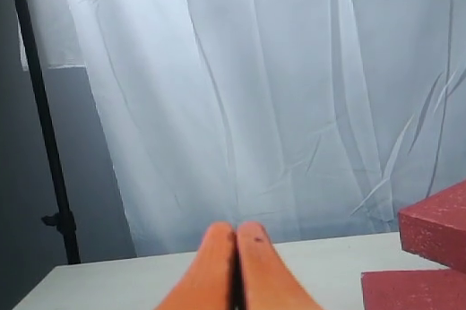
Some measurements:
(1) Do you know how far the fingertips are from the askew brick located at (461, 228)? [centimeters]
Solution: 42.3 cm.
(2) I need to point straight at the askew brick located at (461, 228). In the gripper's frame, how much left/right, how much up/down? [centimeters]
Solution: 23.9 cm right; 17.6 cm down.
